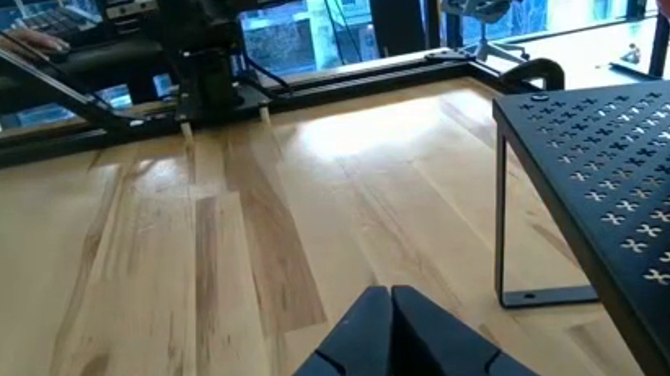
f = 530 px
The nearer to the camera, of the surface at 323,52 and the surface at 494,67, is the surface at 494,67.
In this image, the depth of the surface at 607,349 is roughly 29.8 cm.
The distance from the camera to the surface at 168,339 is 35.6 cm.
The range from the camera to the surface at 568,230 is 18.6 cm.
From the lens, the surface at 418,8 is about 326.8 cm away.
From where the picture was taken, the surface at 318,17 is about 361.6 cm away.
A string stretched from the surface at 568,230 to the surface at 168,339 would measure 27.4 cm.
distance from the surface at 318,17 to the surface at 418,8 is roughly 71.0 cm
